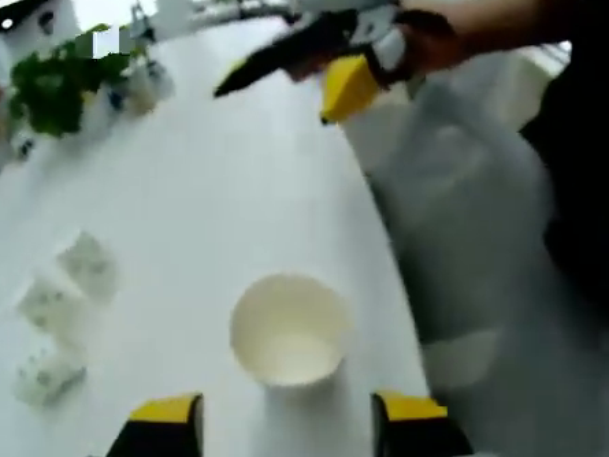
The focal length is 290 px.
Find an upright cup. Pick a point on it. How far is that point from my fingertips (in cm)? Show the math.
Where the fingertips would meet: pixel (275, 384), depth ≈ 12.4 cm
Upright cup: pixel (289, 333), depth ≈ 16.0 cm
Forward = object depth - fingertip depth = 16.0 - 12.4 = 3.6 cm
Right of the fingertips ≈ 0.7 cm
Down from the fingertips ≈ -1.7 cm
Distance = √(forward² + right² + down²) = √(3.6² + 0.7² + (-1.7)²) = 4.0 cm
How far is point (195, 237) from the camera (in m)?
0.34
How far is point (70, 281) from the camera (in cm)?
33.3
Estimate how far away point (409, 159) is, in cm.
29.7
